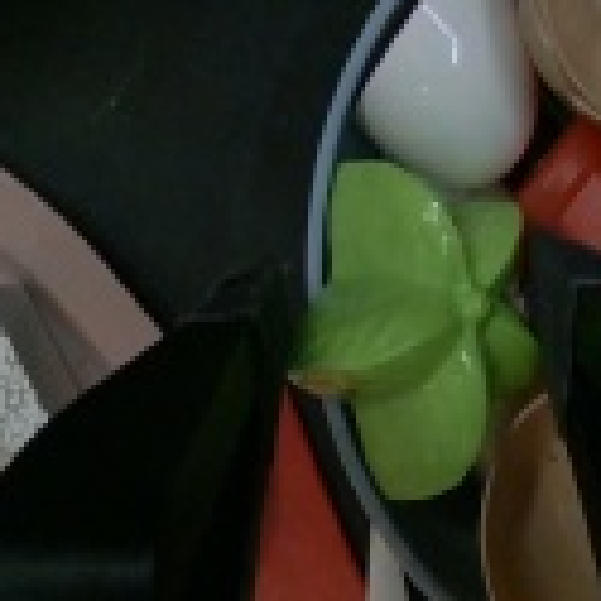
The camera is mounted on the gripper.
| pixel x=137, y=117 camera depth | 195 mm |
| pixel x=112, y=569 → pixel x=137, y=117 length | 134 mm |
| estimated depth of pixel x=69, y=281 | 191 mm |
| viewer distance to pixel x=237, y=103 | 191 mm |
| pixel x=194, y=209 camera range | 194 mm |
| pixel x=237, y=103 distance from pixel x=194, y=209 | 23 mm |
